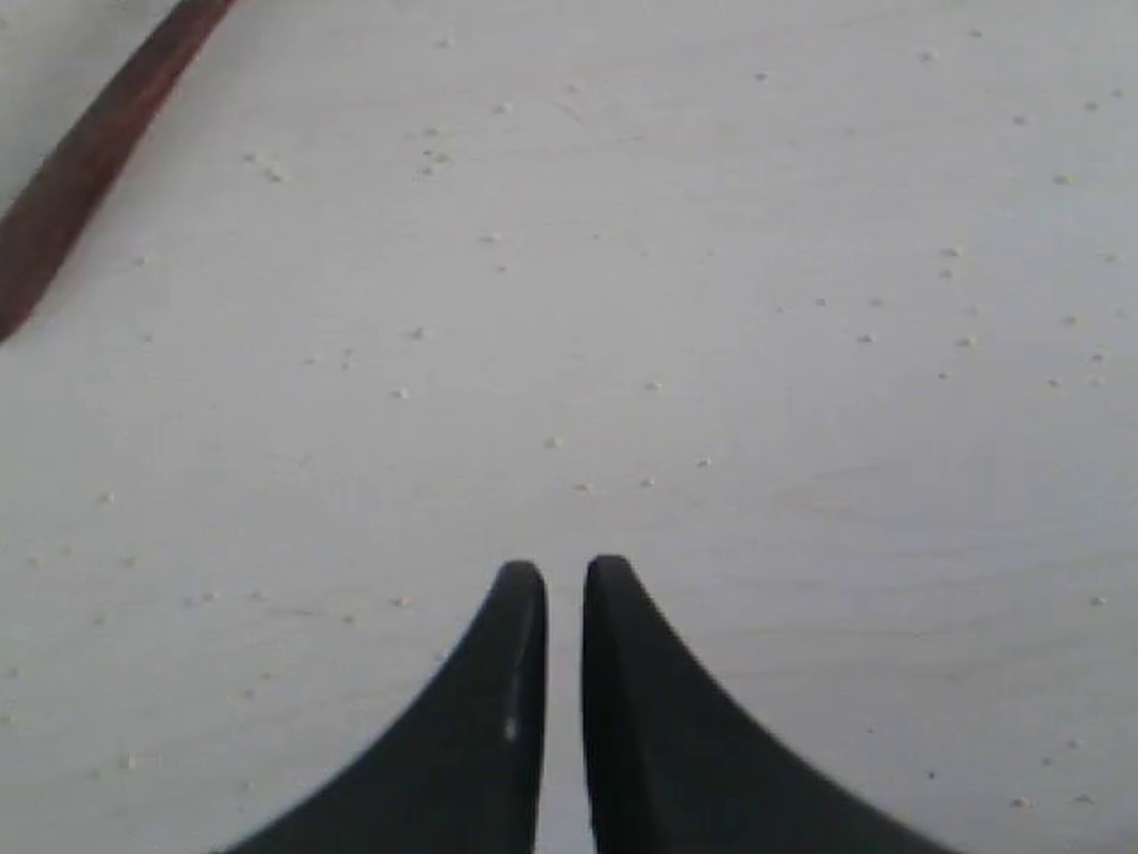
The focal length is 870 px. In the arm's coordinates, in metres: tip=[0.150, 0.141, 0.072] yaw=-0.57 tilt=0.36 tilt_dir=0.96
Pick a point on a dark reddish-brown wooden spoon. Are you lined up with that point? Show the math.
Dark reddish-brown wooden spoon: pixel (41, 226)
Spot straight below the gripper: (549, 527)
Gap right in the image ≈ -0.114 m
Gap up in the image ≈ 0.066 m
Image right, in the arm's axes = (cos(yaw), sin(yaw)) = (cos(-0.57), sin(-0.57)) = (0.842, -0.540)
Image up, in the arm's axes = (-sin(yaw), cos(yaw)) = (0.540, 0.842)
Move = gap right · image right + gap up · image up = -0.114 · (0.842, -0.540) + 0.066 · (0.540, 0.842) = (-0.060, 0.117) m
New position = tip + move = (0.150, 0.141) + (-0.060, 0.117) = (0.090, 0.258) m
Distance to move = √((-0.060)² + 0.117²) = 0.131 m
Lined up (within 0.02 m)? 0.131 ≥ 0.02, so no
